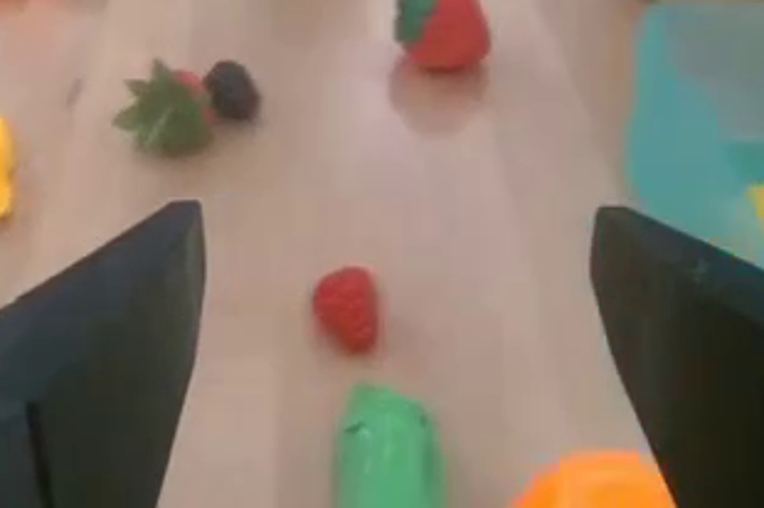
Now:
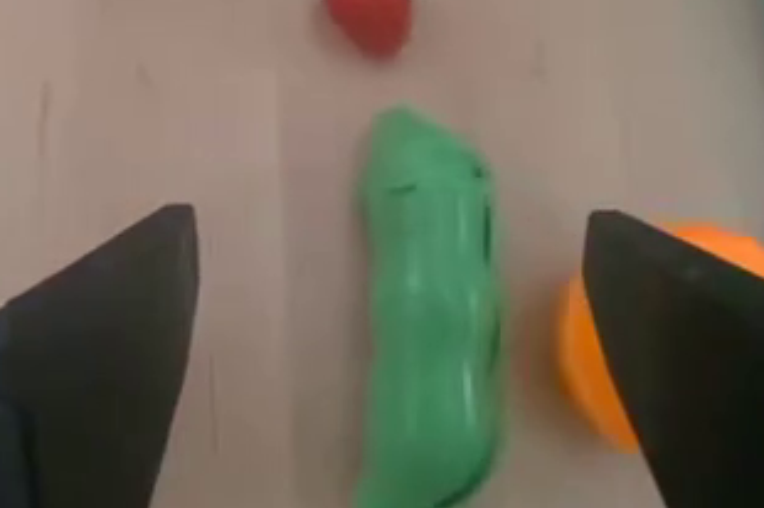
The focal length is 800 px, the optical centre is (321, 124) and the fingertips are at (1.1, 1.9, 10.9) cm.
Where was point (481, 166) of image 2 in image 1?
[427, 417]
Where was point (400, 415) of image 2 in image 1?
out of view
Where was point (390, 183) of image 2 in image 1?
[348, 426]
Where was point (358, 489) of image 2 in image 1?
out of view
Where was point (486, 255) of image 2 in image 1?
[423, 477]
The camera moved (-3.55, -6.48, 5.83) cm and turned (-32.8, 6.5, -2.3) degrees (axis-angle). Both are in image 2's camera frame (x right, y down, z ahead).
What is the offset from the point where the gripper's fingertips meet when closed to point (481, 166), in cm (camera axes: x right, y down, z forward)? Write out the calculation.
Same point in image 1: (427, 417)
Lens distortion: small
Corrected for the turn = (427, 417) rotated by (32.8, -6.5, 2.3) degrees = (329, -55)
Parallax in y = -55 - 166 = -221 px
Pixels from centre = -55 - 124 = -179 px
Depth = (focal length * move down - pixels from centre * move ahead) / parallax = (800 * (-6.48) - (-179) * 5.83) / (-221) = (-5184 - (-1043.57)) / (-221) = -4140.43 / (-221) = 18.7 cm
Right of the camera = (x - centre x) * depth / focal length = (481 - 321) * 18.7 / 800 = 3.7 cm
Down from the camera = (y - centre y) * depth / focal length = (166 - 124) * 18.7 / 800 = 1.0 cm
From the fingertips = (right, down, depth) - fingertips = (3.7, 1.0, 18.7) - (1.1, 1.9, 10.9) = (2.6, -0.9, 7.8) cm
Between the fingers? no
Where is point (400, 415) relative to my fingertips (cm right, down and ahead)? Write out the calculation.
Same point in image 1: out of view, so can't triangulate
Depth by eye ~ 16.4 cm
Right of the camera = (x - centre x) * depth / focal length = (400 - 321) * 16.4 / 800 = 1.6 cm
Down from the camera = (y - centre y) * depth / focal length = (415 - 124) * 16.4 / 800 = 6.0 cm
From the fingertips = (right, down, depth) - fingertips = (1.6, 6.0, 16.4) - (1.1, 1.9, 10.9) = (0.5, 4.1, 5.5) cm
Between the fingers? no
